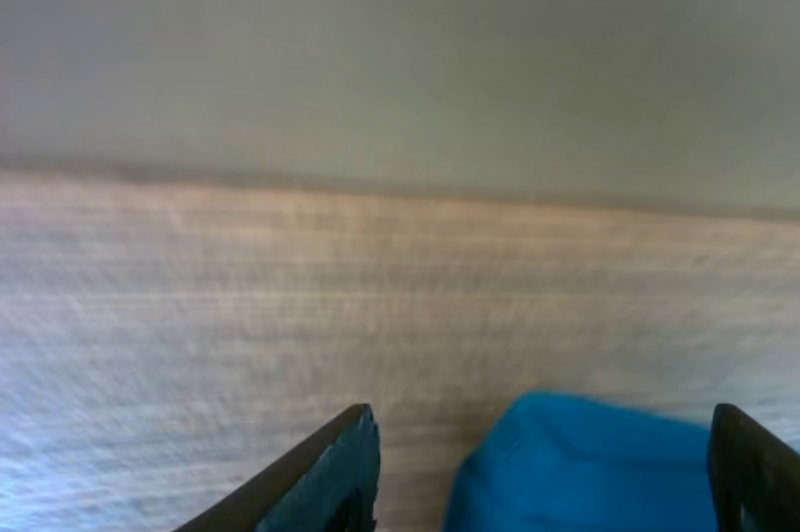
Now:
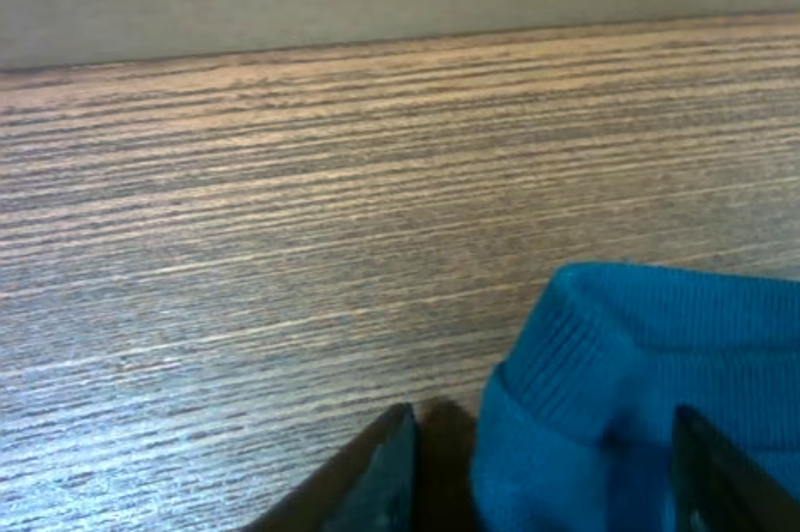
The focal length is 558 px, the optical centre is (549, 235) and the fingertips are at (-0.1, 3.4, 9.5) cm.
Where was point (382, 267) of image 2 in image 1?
[387, 369]
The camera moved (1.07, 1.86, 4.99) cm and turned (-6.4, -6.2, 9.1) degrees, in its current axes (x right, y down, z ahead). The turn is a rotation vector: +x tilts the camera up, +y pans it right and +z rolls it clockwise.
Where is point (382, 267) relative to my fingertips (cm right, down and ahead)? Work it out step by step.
Match in image 1: (387, 369)
Lens distortion: small
Without the rotation = (387, 369) rotated by (6.4, 6.2, -9.1) degrees = (470, 320)
Disparity in x = 470 - 382 = 88 px
Pixels from centre = 470 - 549 = -79 px
Depth = (focal length · move right - pixels from centre · move ahead) / disparity = (558 · 1.07 - (-79) · 4.99) / 88 = (597.06 - (-394.21)) / 88 = 991.27 / 88 = 11.3 cm
Right of the camera = (x - centre x) · depth / focal length = (382 - 549) · 11.3 / 558 = -3.4 cm
Down from the camera = (y - centre y) · depth / focal length = (267 - 235) · 11.3 / 558 = 0.6 cm
Offset = (right, down, depth) - fingertips = (-3.4, 0.6, 11.3) - (-0.1, 3.4, 9.5) = (-3.3, -2.8, 1.8) cm
Between the fingers? no
